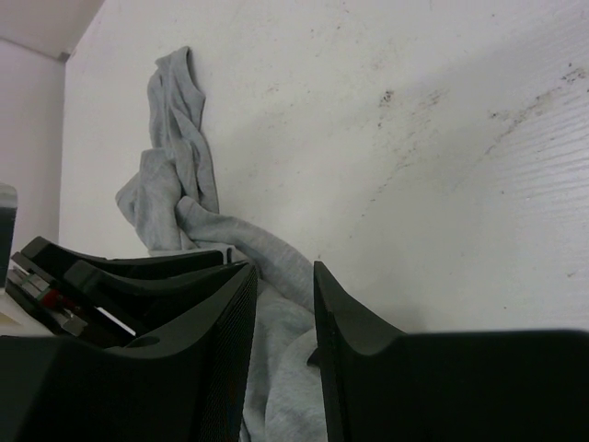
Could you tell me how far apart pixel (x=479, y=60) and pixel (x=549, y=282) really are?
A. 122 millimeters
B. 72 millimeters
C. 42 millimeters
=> A
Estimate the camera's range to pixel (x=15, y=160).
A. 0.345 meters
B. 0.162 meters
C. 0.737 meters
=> C
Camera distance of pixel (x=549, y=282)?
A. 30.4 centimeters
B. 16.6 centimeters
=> B
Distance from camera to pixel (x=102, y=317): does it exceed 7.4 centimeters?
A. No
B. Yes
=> B
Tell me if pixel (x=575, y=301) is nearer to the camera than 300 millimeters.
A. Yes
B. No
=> A
